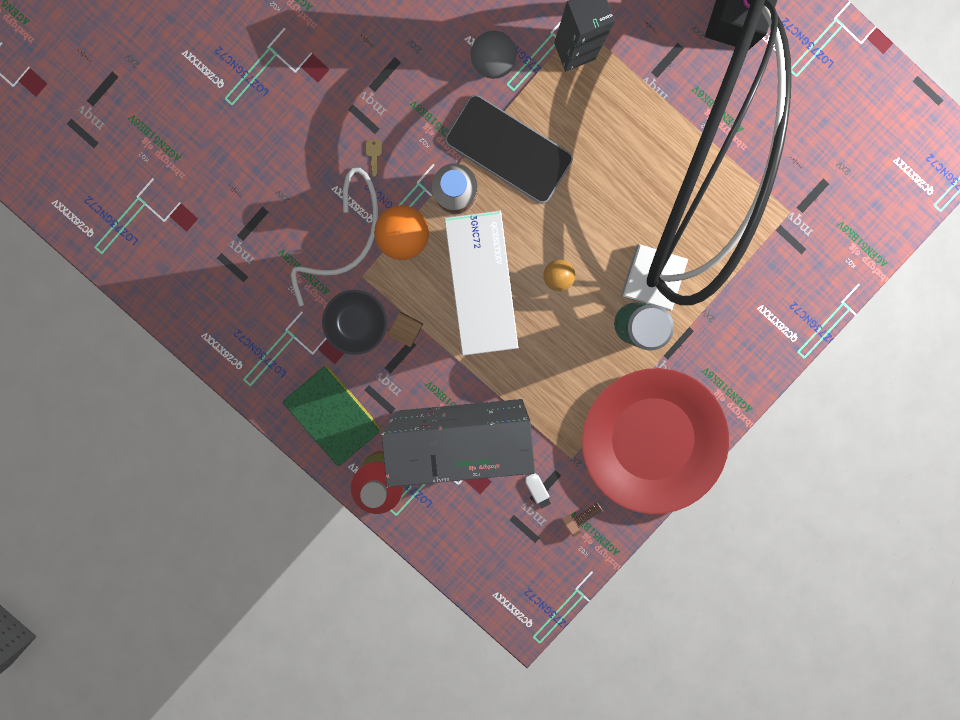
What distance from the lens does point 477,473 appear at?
1147mm

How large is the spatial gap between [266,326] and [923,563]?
1607 millimetres

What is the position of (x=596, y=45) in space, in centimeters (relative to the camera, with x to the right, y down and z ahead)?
(13.5, -36.4, 123.4)

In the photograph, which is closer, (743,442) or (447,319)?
(447,319)

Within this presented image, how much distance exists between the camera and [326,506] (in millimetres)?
2274

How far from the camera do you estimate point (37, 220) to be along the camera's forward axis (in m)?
1.35

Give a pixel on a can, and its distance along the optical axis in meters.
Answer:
(644, 325), 1.219 meters

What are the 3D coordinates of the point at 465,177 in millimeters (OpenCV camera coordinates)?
(-16, -207, 1212)

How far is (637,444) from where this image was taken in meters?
1.36

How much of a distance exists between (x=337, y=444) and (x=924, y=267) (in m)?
1.46

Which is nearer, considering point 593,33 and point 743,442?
point 593,33

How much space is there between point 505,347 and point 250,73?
1.657 feet

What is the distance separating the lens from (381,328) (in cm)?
134.4

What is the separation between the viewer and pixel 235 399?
1363mm

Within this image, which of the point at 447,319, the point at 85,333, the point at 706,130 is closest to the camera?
the point at 706,130

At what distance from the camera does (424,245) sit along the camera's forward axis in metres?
1.31

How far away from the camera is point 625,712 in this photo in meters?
2.31

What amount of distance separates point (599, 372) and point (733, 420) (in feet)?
0.60
